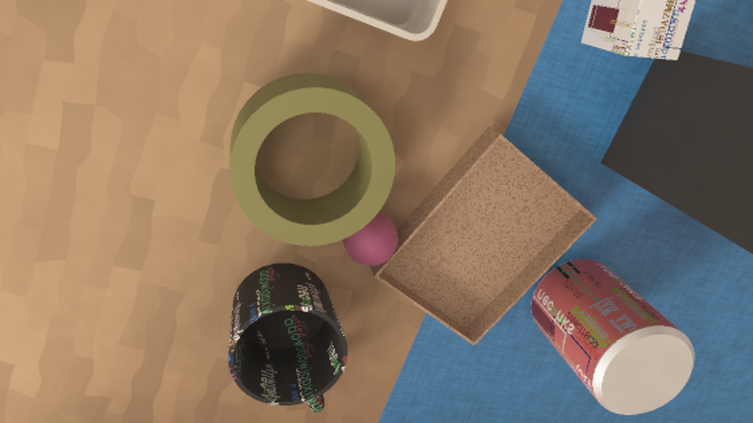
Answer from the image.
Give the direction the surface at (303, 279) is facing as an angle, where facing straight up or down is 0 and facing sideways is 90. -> approximately 87 degrees
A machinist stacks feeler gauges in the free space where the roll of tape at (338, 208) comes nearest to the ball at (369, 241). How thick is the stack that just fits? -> approximately 4 mm
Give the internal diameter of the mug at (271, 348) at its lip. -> approximately 75 mm
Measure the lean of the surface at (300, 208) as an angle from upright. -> approximately 0 degrees
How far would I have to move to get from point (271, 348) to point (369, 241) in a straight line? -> approximately 128 mm
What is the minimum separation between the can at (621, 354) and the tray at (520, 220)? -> approximately 16 mm
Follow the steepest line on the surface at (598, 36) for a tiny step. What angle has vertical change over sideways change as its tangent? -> approximately 90 degrees
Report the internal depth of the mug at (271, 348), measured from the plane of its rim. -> approximately 62 mm
